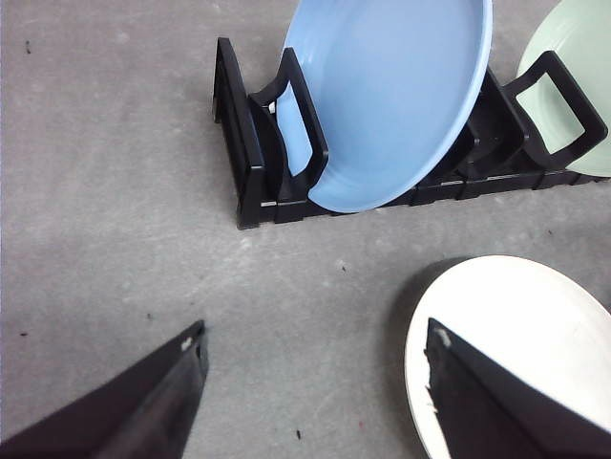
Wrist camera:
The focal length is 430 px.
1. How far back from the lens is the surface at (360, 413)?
It's 298 mm away.
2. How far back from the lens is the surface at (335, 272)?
It's 345 mm away.
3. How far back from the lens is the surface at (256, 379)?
It's 292 mm away.
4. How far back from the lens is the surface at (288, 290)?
It's 328 mm away.
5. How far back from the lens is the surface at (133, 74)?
It's 389 mm away.
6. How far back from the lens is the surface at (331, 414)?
It's 293 mm away.
